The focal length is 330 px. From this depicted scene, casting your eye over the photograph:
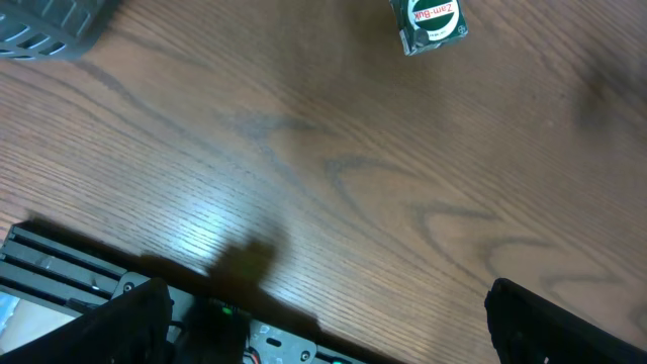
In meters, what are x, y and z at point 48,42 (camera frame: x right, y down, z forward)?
(-0.220, -0.111, 0.258)

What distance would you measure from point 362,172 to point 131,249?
0.247 metres

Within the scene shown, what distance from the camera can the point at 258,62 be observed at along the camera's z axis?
32.9 centimetres

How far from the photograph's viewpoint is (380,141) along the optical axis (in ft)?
1.165

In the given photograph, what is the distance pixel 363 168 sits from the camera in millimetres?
355

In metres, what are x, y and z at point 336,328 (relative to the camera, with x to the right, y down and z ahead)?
(0.012, 0.162, 0.365)

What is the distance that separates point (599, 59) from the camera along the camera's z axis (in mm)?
387

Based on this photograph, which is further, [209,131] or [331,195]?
[331,195]

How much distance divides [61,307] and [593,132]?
0.599 metres

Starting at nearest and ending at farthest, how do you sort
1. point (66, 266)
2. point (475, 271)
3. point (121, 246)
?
1. point (66, 266)
2. point (121, 246)
3. point (475, 271)

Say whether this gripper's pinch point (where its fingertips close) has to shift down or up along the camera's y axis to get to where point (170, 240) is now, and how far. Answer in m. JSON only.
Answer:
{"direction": "down", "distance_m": 0.024}

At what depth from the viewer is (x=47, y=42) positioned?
0.257 meters

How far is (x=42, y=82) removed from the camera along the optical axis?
301 mm

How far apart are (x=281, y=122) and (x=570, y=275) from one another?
1.312 ft

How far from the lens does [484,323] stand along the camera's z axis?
39.3cm

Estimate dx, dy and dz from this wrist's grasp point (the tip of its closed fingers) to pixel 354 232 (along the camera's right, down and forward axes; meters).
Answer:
(0.032, 0.020, 0.264)

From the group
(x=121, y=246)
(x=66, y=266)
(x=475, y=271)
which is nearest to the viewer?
(x=66, y=266)

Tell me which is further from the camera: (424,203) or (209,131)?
(424,203)

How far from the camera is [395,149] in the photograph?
358mm

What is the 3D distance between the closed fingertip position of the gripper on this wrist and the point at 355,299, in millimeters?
289

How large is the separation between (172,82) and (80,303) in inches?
8.72

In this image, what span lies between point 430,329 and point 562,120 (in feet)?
0.960

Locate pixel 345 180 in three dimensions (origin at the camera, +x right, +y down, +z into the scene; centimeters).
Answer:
(2.1, -0.2, 35.3)

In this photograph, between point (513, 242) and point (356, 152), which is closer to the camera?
point (356, 152)

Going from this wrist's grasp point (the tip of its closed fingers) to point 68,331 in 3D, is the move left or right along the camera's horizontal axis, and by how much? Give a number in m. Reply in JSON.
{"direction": "left", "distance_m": 0.049}

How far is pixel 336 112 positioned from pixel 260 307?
22.3 cm

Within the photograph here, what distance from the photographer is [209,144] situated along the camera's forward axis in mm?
328
